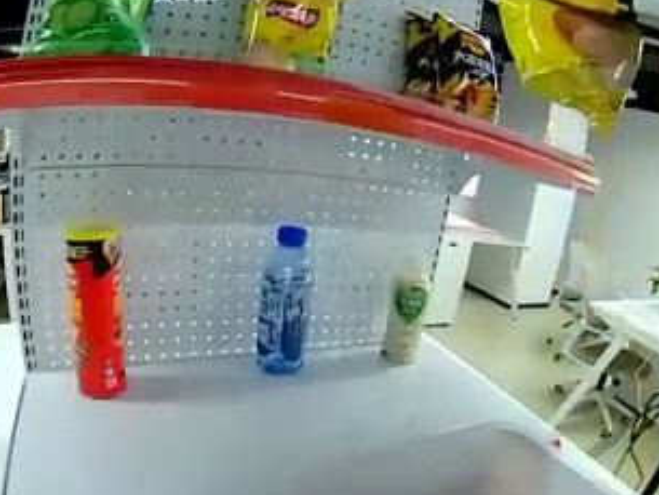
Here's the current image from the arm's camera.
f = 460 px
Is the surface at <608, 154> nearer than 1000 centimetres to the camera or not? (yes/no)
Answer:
yes
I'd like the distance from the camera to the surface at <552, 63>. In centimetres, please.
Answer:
Somewhere near 23.5 centimetres.
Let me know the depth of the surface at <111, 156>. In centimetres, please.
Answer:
Estimated at 55.1 centimetres.
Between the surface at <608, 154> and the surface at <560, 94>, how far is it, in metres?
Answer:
Somewhere around 5.406 metres.
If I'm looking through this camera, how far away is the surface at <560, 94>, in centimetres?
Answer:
Close to 25.3 centimetres.
